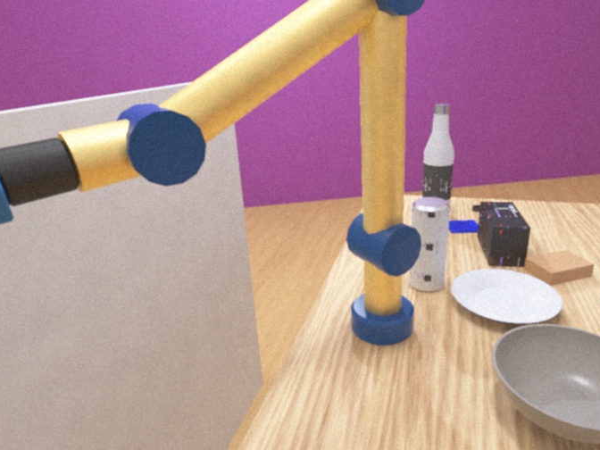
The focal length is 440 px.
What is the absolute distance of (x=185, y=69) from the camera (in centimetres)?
272.0

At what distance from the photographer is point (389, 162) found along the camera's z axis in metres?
0.466

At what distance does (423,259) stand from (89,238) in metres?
0.507

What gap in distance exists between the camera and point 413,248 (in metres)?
0.508

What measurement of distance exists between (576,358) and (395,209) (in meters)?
0.255

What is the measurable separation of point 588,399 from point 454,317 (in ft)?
0.606

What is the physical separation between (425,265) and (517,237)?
0.177 metres

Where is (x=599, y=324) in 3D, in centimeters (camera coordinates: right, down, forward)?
(38.8, 12.9, 54.2)

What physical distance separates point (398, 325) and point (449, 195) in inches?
18.09

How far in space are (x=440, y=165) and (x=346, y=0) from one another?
1.766ft

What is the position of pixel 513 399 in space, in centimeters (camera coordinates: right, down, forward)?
(19.6, 15.9, 38.9)

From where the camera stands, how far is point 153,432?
90.0 cm

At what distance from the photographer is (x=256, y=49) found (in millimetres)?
387

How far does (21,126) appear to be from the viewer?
594 millimetres

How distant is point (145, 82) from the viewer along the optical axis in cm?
272.0

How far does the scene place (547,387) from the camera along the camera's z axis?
0.446m

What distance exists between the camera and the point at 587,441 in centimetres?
35.7

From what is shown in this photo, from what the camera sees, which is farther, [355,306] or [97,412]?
[97,412]

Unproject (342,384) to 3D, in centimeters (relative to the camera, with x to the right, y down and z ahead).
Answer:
(4.8, 17.4, 48.3)
